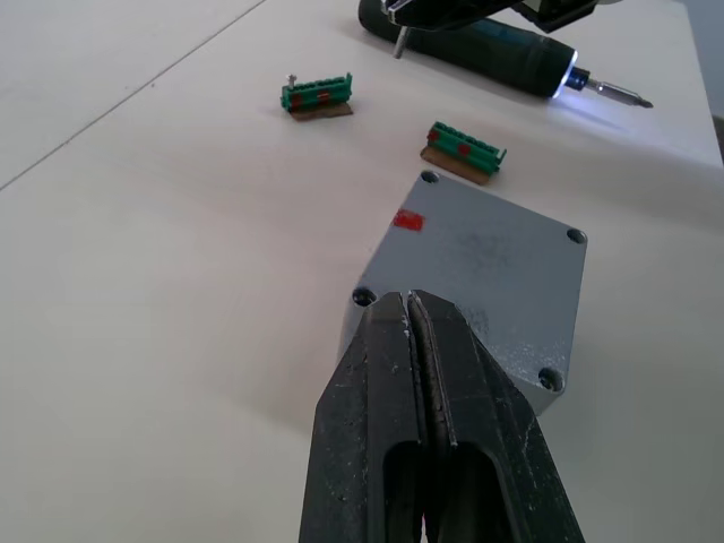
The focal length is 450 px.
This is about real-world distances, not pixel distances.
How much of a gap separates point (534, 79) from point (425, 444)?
314 mm

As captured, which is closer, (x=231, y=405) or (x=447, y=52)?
(x=231, y=405)

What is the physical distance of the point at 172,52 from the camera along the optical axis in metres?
0.29

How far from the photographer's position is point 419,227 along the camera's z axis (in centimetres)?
15.5

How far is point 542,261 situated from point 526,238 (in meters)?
0.01

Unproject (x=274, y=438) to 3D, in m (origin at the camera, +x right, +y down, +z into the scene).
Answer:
(-0.029, 0.056, 0.146)

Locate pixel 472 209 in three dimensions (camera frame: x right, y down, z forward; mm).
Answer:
(40, -22, 164)

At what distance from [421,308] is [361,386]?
0.075 feet

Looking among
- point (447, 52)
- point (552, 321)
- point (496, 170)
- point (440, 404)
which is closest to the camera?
point (440, 404)

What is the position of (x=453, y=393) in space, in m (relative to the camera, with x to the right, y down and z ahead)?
(0.013, 0.017, 0.062)

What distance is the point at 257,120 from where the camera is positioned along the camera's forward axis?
0.847 ft

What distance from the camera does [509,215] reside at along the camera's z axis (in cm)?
16.5

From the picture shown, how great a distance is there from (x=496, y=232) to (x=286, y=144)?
14.0 centimetres

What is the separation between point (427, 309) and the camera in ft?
0.26

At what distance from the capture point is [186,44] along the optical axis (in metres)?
0.30

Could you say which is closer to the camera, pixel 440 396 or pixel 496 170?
pixel 440 396

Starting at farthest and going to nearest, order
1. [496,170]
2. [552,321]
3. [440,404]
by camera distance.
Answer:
[496,170]
[552,321]
[440,404]

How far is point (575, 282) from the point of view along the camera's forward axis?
0.15 m

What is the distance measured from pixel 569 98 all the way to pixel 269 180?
0.788 ft

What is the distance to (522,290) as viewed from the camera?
0.14 metres

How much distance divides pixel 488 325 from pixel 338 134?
16.8 cm

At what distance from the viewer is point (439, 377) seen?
6.5 centimetres

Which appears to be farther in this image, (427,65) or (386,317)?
(427,65)
